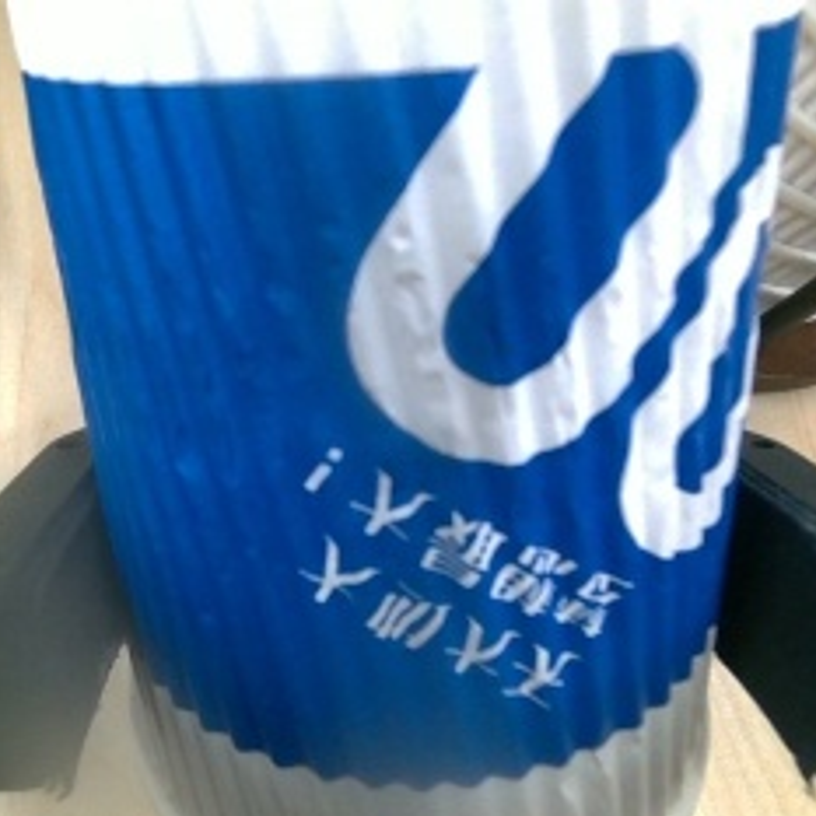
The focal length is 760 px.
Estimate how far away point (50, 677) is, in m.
0.069
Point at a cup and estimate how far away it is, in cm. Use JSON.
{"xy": [411, 204], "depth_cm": 4.6}
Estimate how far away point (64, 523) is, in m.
0.073
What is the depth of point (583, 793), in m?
0.069
